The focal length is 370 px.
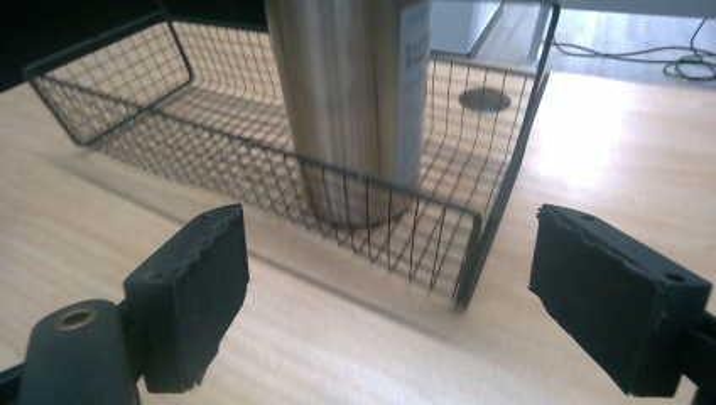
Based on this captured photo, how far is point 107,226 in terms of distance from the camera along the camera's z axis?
270 millimetres

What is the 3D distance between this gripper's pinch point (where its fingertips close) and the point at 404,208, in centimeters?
14.5

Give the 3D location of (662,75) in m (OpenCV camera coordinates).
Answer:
(1.320, -0.549, 1.575)

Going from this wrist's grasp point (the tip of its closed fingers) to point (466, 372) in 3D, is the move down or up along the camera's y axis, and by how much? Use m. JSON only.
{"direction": "down", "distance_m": 0.077}

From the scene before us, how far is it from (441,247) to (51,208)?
11.97 inches

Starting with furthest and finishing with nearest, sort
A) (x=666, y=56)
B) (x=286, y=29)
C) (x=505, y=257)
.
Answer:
(x=666, y=56) > (x=505, y=257) > (x=286, y=29)

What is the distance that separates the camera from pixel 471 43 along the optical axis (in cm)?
175.8

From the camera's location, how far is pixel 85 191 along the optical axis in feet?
0.99

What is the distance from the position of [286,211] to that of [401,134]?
0.11 m

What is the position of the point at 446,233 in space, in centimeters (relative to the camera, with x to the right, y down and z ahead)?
(5.8, 2.1, 24.0)

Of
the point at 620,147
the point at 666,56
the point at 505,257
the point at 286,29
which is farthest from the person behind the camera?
the point at 666,56

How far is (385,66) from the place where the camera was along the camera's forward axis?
18.0 cm

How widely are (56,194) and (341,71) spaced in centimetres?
27.6

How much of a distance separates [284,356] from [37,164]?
0.32 m

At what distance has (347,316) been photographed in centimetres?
20.5

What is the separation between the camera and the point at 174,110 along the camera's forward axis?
0.39m

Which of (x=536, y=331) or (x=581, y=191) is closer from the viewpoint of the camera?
(x=536, y=331)

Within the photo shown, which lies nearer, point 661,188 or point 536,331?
point 536,331

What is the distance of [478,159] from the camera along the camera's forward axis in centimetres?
29.2

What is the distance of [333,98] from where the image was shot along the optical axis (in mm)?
189

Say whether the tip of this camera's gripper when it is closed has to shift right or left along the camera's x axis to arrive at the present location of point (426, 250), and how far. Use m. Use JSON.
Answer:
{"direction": "right", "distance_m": 0.035}

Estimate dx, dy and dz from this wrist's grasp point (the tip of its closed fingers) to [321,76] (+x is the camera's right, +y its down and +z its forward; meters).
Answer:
(-0.027, -0.069, 0.070)

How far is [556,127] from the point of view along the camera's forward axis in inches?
12.36

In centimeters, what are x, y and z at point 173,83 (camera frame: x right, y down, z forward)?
(-21.7, -14.0, 43.0)

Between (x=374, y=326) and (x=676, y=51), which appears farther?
(x=676, y=51)

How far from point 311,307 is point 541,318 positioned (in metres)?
0.13

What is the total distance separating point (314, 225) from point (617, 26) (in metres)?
2.42
